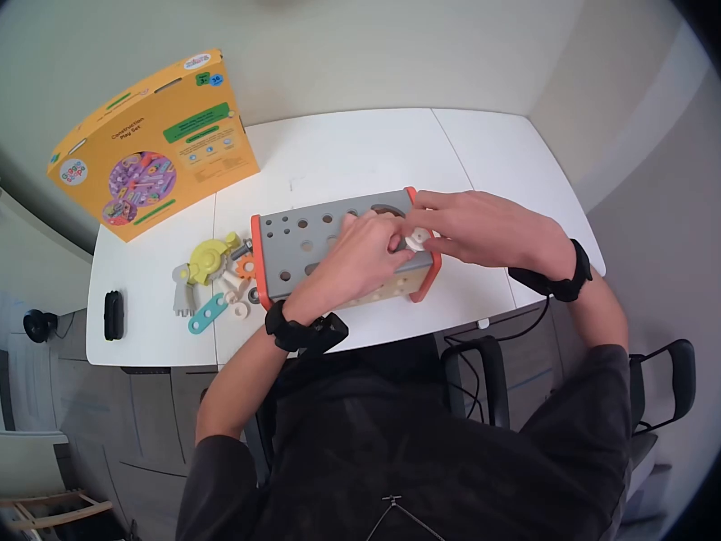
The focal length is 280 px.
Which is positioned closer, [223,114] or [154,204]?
[223,114]

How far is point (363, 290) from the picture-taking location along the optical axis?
301 millimetres

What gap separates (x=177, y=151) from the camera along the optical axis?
1.339ft

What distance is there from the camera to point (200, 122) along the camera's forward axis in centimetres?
38.7

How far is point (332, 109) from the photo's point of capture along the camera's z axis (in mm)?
561

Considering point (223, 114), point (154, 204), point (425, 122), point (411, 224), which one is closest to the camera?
point (411, 224)

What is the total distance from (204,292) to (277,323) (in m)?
0.304

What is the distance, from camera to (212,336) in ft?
1.509

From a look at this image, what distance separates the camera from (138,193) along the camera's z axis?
1.400 feet

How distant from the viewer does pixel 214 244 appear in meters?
0.487

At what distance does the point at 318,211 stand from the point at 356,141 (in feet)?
1.190

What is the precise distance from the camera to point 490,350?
0.480 m

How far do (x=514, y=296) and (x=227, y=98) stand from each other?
68.5cm

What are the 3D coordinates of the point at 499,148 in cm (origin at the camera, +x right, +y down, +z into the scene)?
(41.6, -35.4, 68.6)

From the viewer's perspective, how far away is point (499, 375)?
46.4 cm

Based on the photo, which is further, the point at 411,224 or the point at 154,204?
the point at 154,204

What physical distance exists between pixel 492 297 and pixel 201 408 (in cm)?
55.9

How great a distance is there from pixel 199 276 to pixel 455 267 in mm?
507

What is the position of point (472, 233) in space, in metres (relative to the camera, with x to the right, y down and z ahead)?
(0.110, -0.035, 0.254)

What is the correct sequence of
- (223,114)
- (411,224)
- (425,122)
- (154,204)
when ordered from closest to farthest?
(411,224), (223,114), (154,204), (425,122)

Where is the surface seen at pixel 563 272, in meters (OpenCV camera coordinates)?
(0.202, 0.003, 0.220)

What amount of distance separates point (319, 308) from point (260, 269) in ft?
0.375
